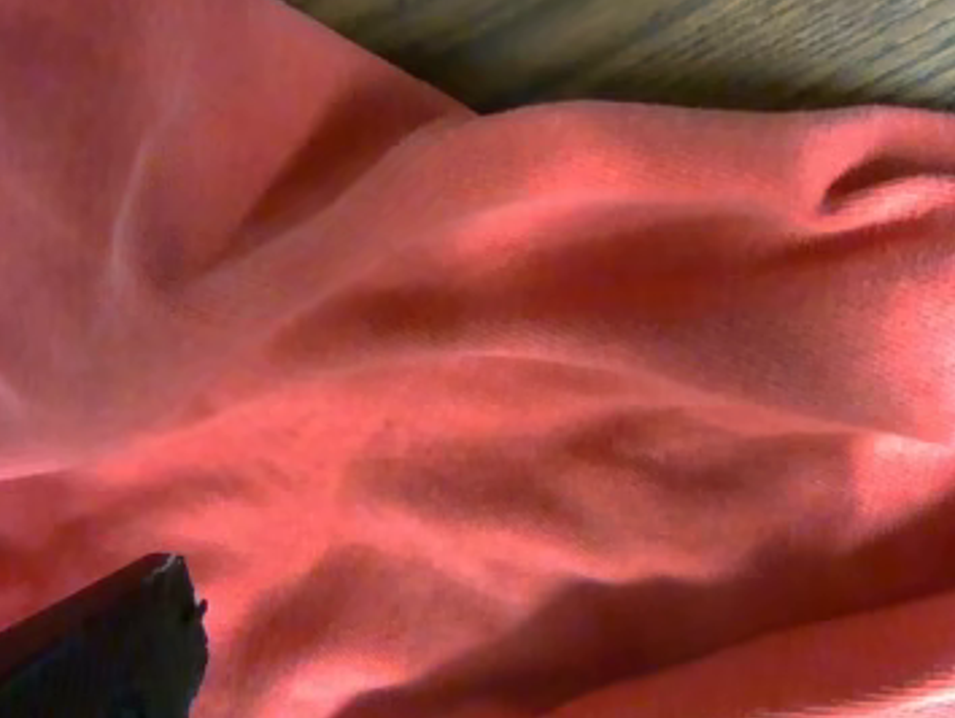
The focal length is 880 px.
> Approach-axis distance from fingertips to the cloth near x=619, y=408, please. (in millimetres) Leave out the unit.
57
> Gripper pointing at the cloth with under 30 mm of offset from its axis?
yes
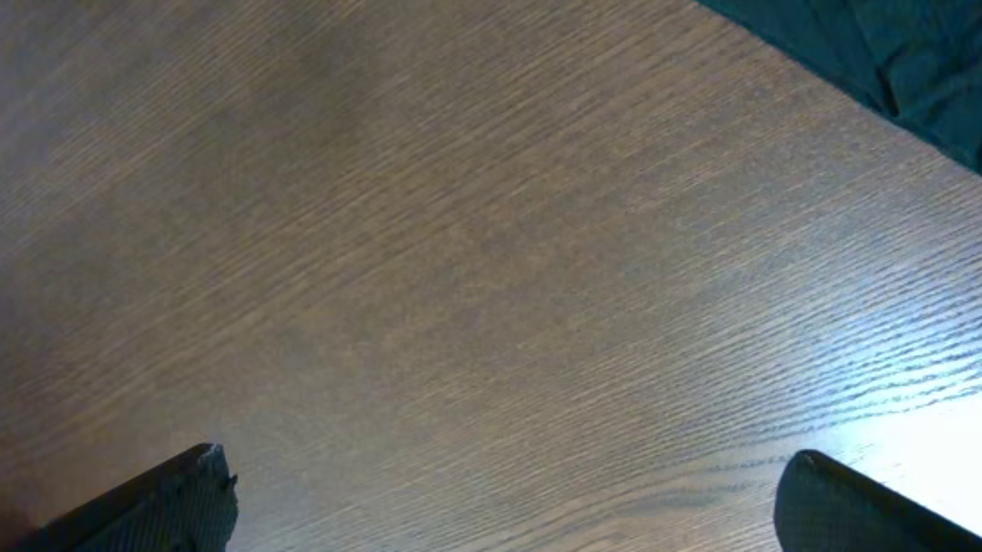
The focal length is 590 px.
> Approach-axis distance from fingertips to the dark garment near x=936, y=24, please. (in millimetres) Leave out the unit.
171
